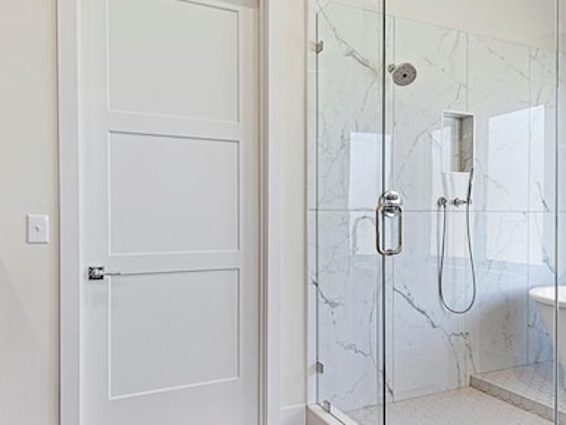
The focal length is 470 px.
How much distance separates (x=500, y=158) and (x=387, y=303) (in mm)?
1108

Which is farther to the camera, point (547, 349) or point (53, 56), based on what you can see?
point (547, 349)

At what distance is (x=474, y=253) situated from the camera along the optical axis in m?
2.74

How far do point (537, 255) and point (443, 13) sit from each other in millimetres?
1528

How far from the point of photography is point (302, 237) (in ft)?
8.16

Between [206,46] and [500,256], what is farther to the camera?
[500,256]

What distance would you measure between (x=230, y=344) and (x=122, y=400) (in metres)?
0.56

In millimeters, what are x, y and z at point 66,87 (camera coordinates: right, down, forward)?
(-891, -513, 1929)

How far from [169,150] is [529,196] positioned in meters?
2.10

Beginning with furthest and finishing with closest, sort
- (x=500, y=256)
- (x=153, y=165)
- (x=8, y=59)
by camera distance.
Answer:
(x=500, y=256), (x=153, y=165), (x=8, y=59)

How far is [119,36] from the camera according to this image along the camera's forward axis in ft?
6.97

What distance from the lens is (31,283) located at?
6.20 ft

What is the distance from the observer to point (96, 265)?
2.08 metres

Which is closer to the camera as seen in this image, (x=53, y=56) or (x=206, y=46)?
(x=53, y=56)

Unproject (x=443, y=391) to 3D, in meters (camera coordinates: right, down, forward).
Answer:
(0.90, 1.01, 2.62)

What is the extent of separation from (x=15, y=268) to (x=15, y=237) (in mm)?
124

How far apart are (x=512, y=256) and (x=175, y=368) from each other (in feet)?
6.62

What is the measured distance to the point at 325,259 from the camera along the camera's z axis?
8.24 ft

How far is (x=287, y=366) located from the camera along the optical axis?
244 cm

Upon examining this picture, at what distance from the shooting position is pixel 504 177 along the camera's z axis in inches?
109

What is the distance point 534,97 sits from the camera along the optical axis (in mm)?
2799

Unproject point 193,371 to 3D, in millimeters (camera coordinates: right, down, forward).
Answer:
(-441, 780, 2278)

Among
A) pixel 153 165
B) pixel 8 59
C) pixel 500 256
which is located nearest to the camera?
pixel 8 59
